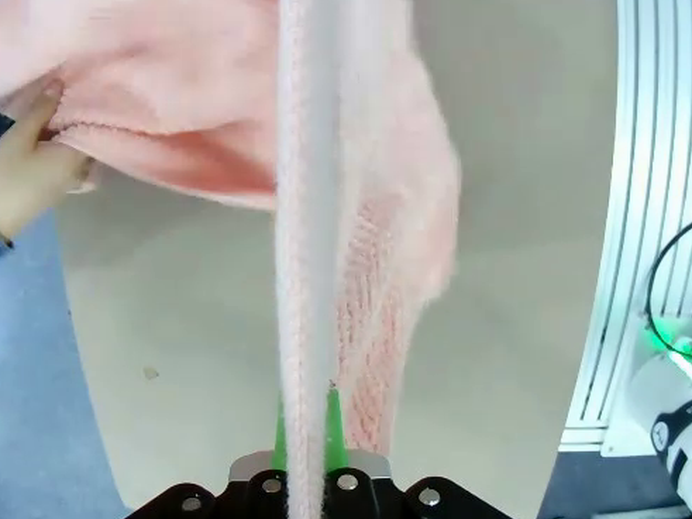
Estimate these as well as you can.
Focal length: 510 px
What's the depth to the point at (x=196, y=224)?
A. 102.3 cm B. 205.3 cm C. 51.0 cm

C.

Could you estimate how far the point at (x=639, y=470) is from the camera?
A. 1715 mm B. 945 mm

A.

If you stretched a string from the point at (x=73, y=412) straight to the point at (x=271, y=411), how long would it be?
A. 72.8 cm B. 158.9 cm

B.

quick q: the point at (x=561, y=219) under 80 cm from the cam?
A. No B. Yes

B.

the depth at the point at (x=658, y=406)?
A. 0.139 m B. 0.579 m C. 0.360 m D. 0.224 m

B.

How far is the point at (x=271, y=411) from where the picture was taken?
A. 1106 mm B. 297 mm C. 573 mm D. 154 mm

C.

